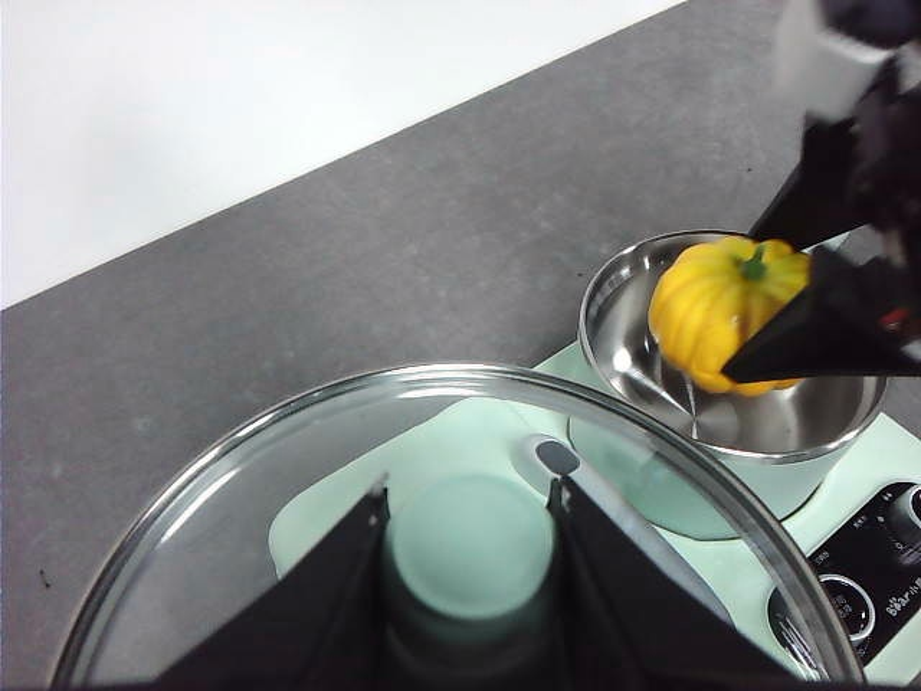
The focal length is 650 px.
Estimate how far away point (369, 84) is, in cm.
67.0
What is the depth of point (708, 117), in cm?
71.3
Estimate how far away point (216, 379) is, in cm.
52.4
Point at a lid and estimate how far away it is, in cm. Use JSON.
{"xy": [311, 435], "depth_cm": 17.4}
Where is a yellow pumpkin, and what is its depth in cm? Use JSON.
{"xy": [724, 287], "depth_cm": 30.7}
